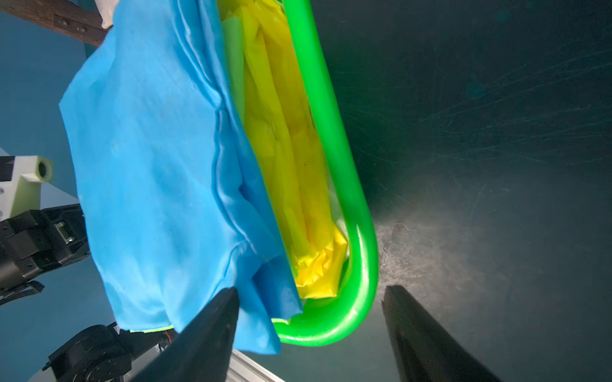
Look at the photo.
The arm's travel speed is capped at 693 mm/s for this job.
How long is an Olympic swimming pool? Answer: 50 metres
Depth to the blue raincoat near <149, 166>, please. Tell me briefly. Answer: 5.1 inches or so.
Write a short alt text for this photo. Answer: A robot's view of thin blue and yellow sheets of material at a container with a bright green rim.
The point at <353, 116> or the point at <181, 207>, which one's closer? Tell me briefly. Answer: The point at <181, 207>, by the look of it.
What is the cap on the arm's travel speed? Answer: The arm's travel speed is capped at 693 mm/s.
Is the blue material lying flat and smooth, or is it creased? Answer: It is creased, with folds and wrinkles along its edge.
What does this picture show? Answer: It shows soft blue and yellow material at a green-rimmed container on a dark, scratched surface, with gripper fingers at the bottom and other robot parts at the left.
